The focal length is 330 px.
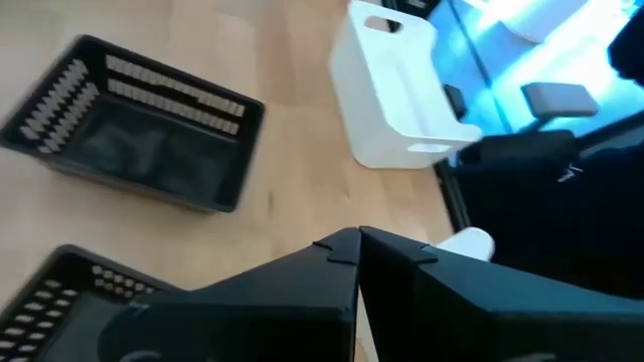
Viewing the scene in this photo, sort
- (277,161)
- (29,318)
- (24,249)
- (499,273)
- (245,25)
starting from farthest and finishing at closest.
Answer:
(245,25)
(277,161)
(24,249)
(29,318)
(499,273)

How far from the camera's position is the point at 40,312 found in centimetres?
19.9

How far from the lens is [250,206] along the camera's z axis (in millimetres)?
319

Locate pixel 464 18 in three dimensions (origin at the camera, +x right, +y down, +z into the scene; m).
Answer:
(1.301, -1.548, 3.008)

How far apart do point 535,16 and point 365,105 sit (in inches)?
141.76

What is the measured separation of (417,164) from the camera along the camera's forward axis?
0.42 m

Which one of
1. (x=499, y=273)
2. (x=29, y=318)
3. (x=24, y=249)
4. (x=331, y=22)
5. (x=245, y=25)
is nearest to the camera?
(x=499, y=273)

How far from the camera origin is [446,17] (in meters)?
2.85

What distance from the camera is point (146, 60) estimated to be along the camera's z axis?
0.28 meters

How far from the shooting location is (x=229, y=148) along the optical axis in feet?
1.10

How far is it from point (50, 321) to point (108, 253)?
5.3 cm

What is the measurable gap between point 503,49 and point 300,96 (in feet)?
10.95

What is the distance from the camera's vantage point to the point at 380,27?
0.45 meters

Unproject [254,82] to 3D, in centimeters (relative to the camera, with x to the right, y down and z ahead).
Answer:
(-8.3, -12.0, 38.5)

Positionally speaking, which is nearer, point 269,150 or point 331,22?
point 269,150

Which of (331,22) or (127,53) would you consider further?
(331,22)

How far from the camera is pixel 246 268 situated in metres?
0.29

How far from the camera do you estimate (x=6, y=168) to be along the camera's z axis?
0.24 meters

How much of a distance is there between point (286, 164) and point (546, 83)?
0.86 metres

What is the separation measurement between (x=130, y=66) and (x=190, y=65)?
0.270ft

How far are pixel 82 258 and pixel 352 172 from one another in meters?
0.28

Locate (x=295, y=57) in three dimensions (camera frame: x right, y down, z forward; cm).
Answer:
(-3.9, -16.8, 43.0)

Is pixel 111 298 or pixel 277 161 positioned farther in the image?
pixel 277 161
